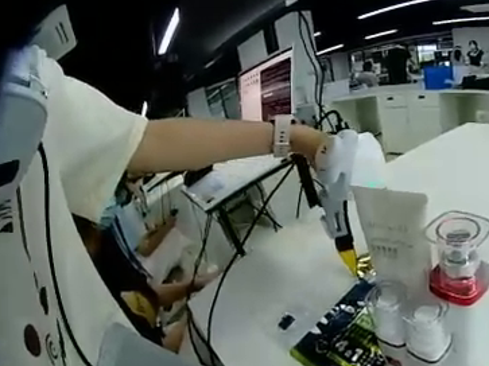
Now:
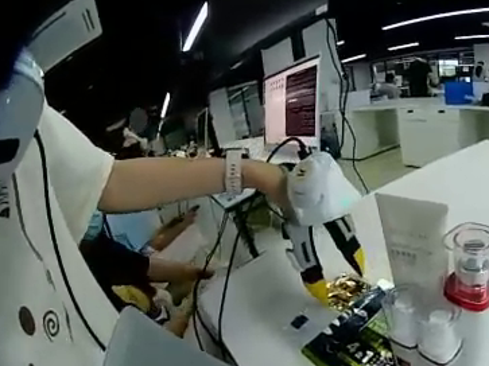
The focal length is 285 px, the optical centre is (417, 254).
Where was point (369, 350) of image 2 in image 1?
[359, 347]
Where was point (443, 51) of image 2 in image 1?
[421, 37]
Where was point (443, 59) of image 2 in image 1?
[422, 45]
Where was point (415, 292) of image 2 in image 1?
[399, 288]
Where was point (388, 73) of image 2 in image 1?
[366, 61]
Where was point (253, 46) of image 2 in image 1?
[226, 42]
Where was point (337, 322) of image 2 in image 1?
[324, 320]
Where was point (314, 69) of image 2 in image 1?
[288, 61]
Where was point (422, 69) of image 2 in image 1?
[401, 56]
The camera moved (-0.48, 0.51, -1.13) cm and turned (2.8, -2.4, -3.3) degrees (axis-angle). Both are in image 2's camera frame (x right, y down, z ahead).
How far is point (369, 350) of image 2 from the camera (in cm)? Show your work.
Match in image 1: (359, 347)
Lens distortion: too large to triangulate
Depth by eye ≈ 30.9 cm
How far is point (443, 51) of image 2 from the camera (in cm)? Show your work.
Match in image 1: (421, 37)
Lens distortion: too large to triangulate
Depth by eye ≈ 446.8 cm
